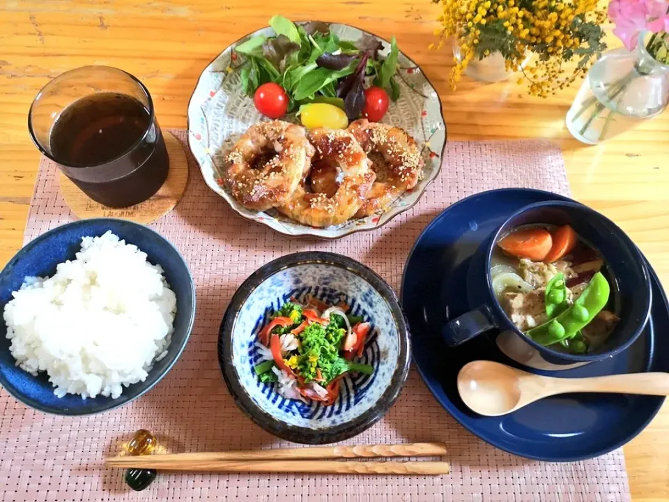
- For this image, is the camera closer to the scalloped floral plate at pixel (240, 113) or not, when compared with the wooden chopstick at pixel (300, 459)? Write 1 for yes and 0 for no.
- 0
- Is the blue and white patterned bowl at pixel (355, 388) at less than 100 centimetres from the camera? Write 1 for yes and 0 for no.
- 1
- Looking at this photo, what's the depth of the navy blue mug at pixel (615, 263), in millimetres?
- It's 431 millimetres away.
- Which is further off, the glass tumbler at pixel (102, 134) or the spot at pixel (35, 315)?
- I'd go with the glass tumbler at pixel (102, 134).
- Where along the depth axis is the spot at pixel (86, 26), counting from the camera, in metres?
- About 0.594 metres.
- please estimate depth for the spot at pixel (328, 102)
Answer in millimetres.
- It's 553 millimetres away.
